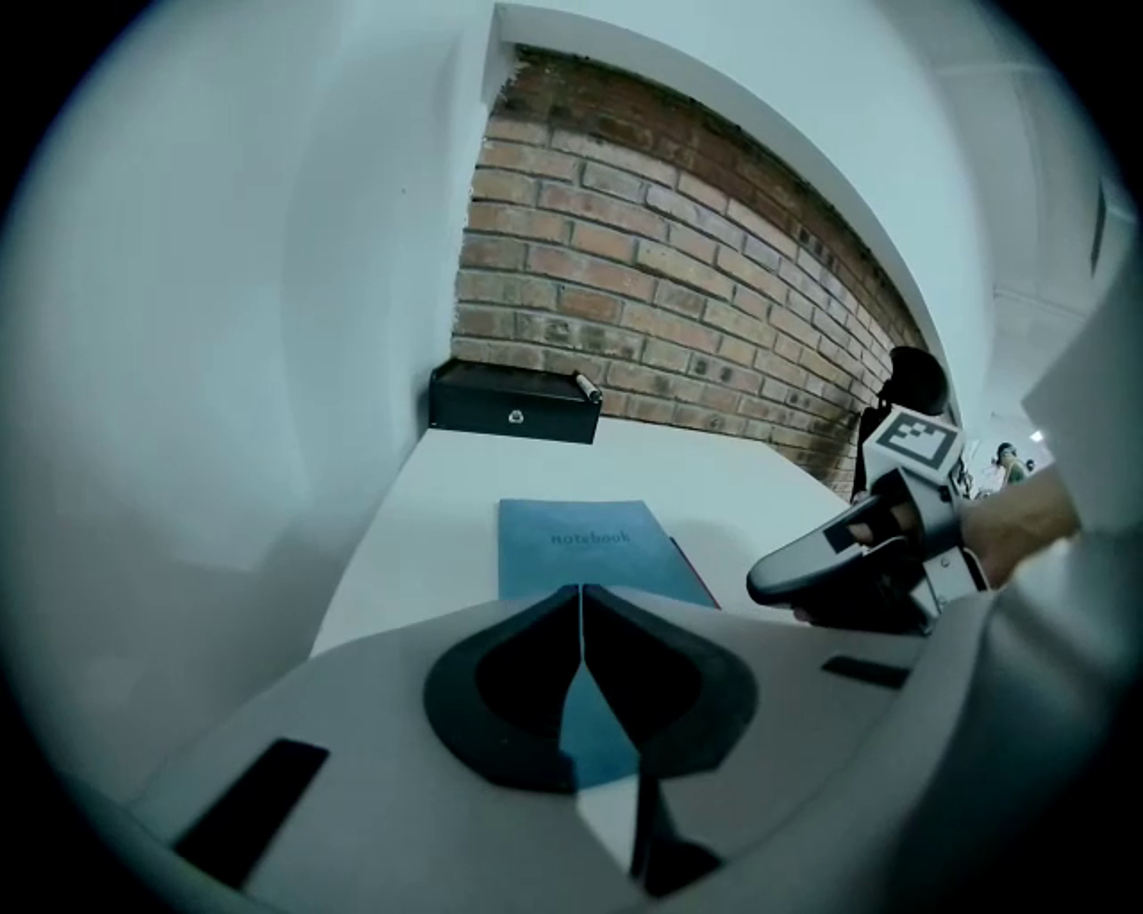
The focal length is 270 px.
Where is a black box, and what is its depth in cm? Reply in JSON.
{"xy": [470, 395], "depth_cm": 34.1}
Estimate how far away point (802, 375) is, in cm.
61.6
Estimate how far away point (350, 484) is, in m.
0.234
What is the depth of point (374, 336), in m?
0.225
